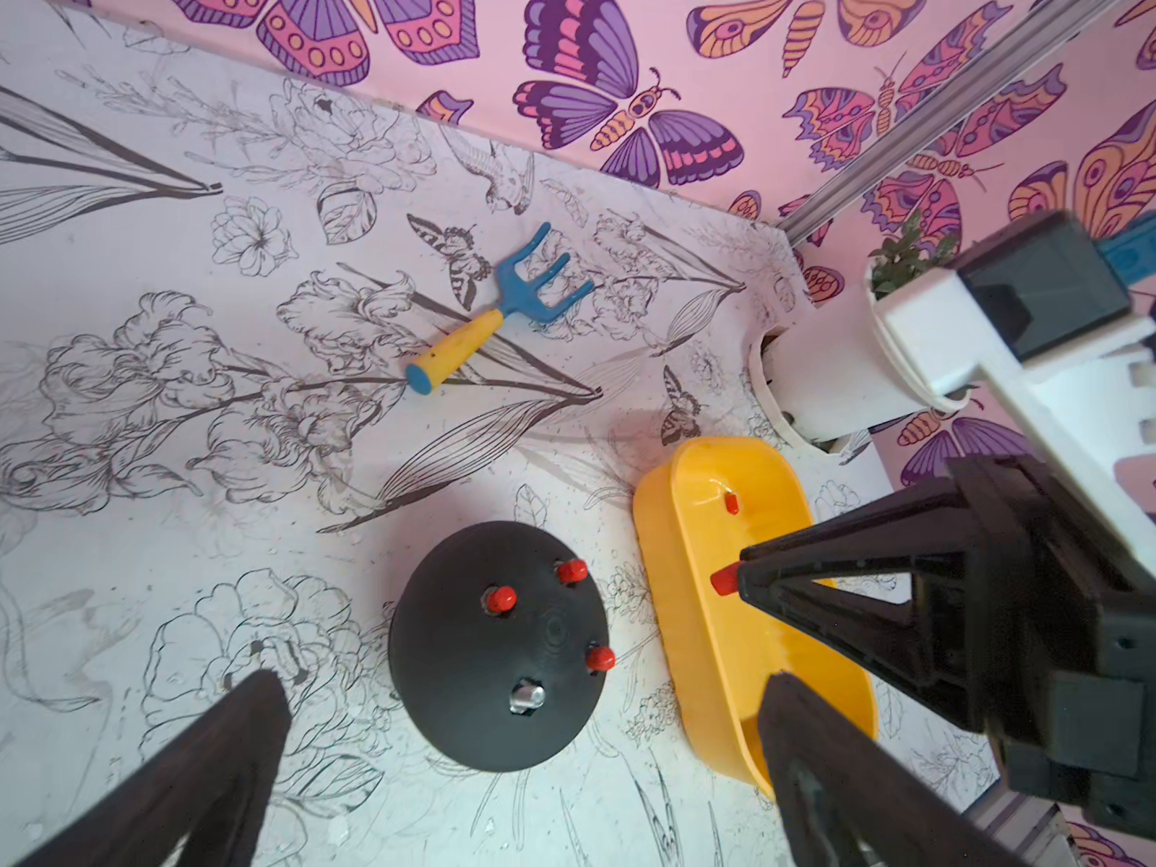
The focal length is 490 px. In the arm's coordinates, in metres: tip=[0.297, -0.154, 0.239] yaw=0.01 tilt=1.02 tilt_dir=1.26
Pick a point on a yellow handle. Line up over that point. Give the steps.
Yellow handle: pixel (430, 368)
Spot straight below the gripper: (337, 695)
Gap right in the picture ≈ 0.028 m
Gap up in the picture ≈ 0.198 m
Picture right, in the arm's axes = (cos(yaw), sin(yaw)) = (cos(0.01), sin(0.01)) = (1.000, 0.010)
Picture up, in the arm's axes = (-sin(yaw), cos(yaw)) = (-0.010, 1.000)
Move = gap right × picture right + gap up × picture up = 0.028 × (1.000, 0.010) + 0.198 × (-0.010, 1.000) = (0.026, 0.198) m
Goal = tip + move = (0.297, -0.154) + (0.026, 0.198) = (0.323, 0.044) m
Length of the move = √(0.026² + 0.198²) = 0.200 m
Lined up before the move (within 0.02 m)? 0.200 ≥ 0.02, so no
